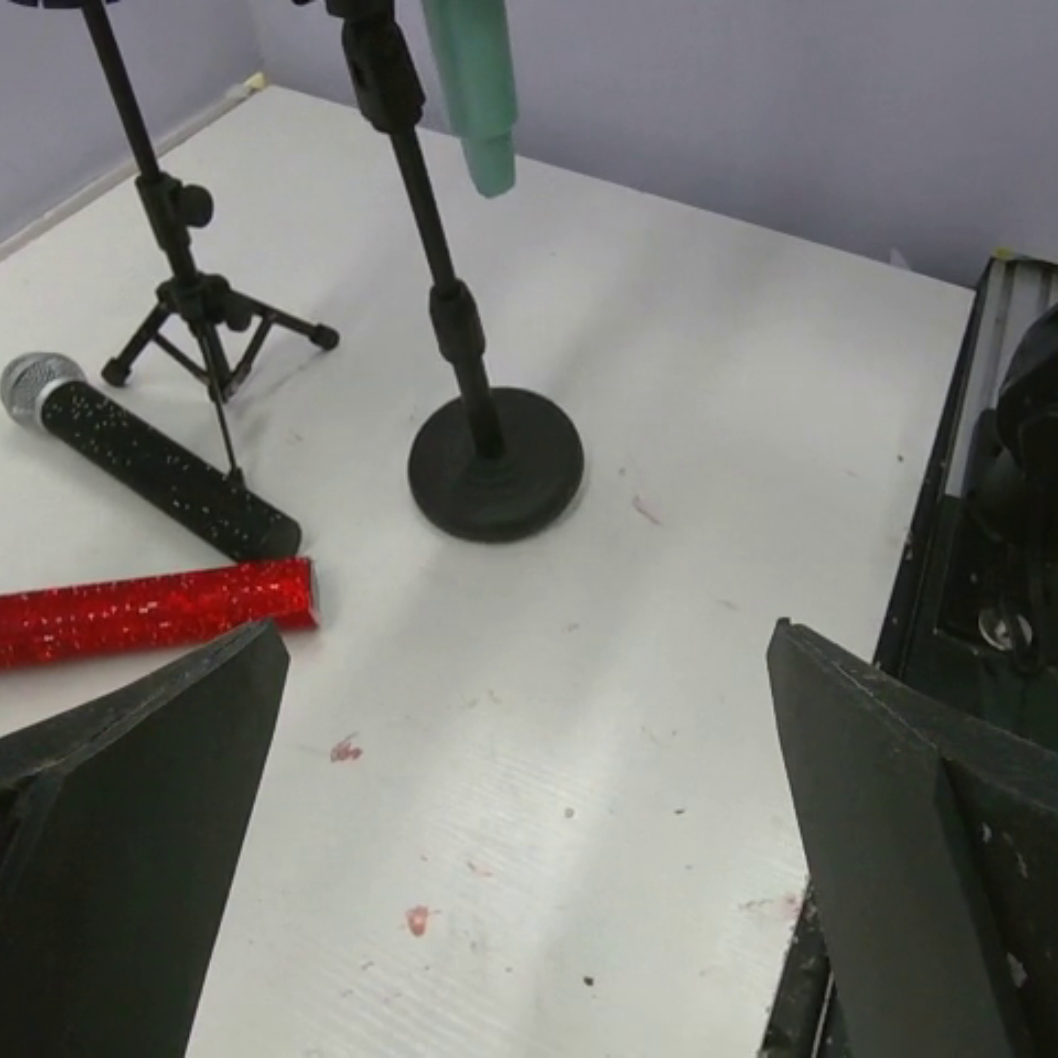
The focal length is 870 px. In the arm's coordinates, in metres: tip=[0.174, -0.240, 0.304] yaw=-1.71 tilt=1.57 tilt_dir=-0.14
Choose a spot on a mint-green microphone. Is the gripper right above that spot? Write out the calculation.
Mint-green microphone: at (470, 34)
Going straight down, the gripper lands at: (528, 1011)
Offset right in the image ≈ -0.027 m
Offset up in the image ≈ 0.280 m
Image right, in the arm's axes = (cos(yaw), sin(yaw)) = (cos(-1.71), sin(-1.71)) = (-0.139, -0.990)
Image up, in the arm's axes = (-sin(yaw), cos(yaw)) = (0.990, -0.139)
Move = offset right * image right + offset up * image up = -0.027 * (-0.139, -0.990) + 0.280 * (0.990, -0.139) = (0.281, -0.012) m
Goal = tip + move = (0.174, -0.240) + (0.281, -0.012) = (0.455, -0.252) m
Length of the move = sqrt(0.281^2 + (-0.012)^2) = 0.281 m
Lined up (within 0.02 m)? 0.281 >= 0.02, so no
